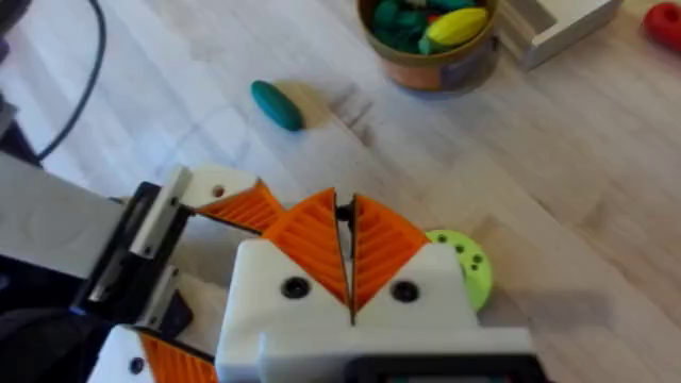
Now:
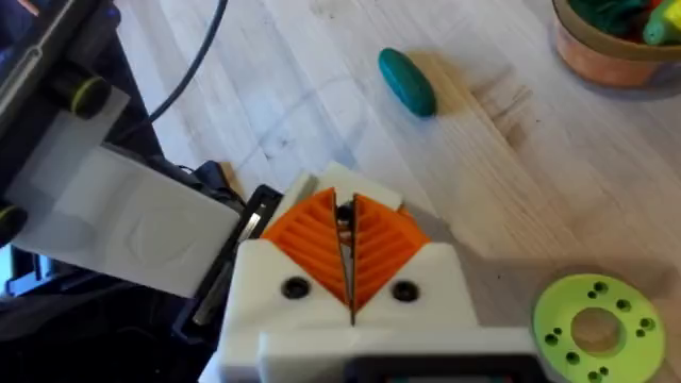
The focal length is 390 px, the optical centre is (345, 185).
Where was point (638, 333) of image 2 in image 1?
[473, 267]
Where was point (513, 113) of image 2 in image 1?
[362, 119]
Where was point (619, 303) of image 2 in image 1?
[458, 248]
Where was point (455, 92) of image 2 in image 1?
[317, 109]
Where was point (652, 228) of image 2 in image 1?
[471, 188]
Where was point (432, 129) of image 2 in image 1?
[303, 139]
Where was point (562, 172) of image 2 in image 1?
[404, 159]
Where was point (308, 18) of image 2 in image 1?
[188, 64]
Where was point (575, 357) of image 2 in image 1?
hidden
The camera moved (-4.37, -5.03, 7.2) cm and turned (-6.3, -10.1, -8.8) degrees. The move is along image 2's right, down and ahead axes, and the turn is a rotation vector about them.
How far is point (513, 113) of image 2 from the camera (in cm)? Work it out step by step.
In image 1: (362, 119)
Lens distortion: small
With the camera's turn undone = (362, 119) rotated by (6.3, 10.1, 8.8) degrees = (447, 81)
Parallax in x = 447 - 513 = -66 px
Pixels from centre = 447 - 345 = 102 px
Depth = (focal length * move right - pixels from centre * move ahead) / parallax = (390 * (-4.37) - 102 * 7.2) / (-66) = (-1704.3 - 734.4) / (-66) = -2438.7 / (-66) = 36.9 cm
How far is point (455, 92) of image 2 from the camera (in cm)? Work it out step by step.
In image 1: (317, 109)
Lens distortion: small
With the camera's turn undone = (317, 109) rotated by (6.3, 10.1, 8.8) degrees = (402, 65)
Parallax in x = 402 - 455 = -53 px
Pixels from centre = 402 - 345 = 57 px
Depth = (focal length * move right - pixels from centre * move ahead) / parallax = (390 * (-4.37) - 57 * 7.2) / (-53) = (-1704.3 - 410.4) / (-53) = -2114.7 / (-53) = 39.9 cm
